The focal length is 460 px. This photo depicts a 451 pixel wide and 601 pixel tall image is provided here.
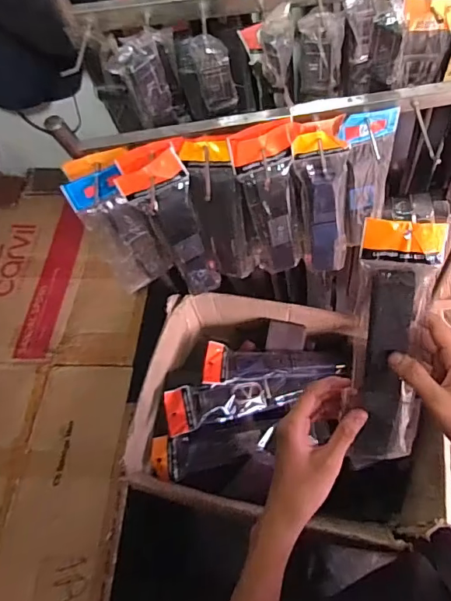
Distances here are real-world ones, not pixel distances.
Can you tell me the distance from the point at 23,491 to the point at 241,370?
435 mm

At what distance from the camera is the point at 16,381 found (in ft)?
3.424

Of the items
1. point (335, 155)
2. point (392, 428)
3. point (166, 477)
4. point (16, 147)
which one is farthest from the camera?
point (16, 147)

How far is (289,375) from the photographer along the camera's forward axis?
100.3 centimetres

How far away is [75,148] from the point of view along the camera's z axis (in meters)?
0.586

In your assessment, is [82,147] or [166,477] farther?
[166,477]

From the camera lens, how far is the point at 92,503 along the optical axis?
3.070 feet

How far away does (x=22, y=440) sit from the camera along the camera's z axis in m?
0.999

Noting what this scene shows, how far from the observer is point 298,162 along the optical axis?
0.579 m

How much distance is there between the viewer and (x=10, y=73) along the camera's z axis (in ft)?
3.026

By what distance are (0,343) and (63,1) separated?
748 mm

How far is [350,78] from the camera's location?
2.044 ft

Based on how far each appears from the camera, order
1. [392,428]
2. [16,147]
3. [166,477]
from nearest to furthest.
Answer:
1. [392,428]
2. [166,477]
3. [16,147]

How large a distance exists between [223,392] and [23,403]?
0.392m

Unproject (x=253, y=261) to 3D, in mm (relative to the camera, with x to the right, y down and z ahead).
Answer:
(59, -79, 804)

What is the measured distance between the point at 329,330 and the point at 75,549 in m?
0.586

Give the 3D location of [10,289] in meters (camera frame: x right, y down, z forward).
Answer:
(-0.459, -0.047, 1.133)

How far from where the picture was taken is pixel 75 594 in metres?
0.899

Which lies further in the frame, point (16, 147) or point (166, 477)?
point (16, 147)

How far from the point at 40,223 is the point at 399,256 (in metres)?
1.020

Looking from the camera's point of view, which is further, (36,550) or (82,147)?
(36,550)

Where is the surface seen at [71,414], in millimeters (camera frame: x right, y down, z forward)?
(-281, 201, 1011)
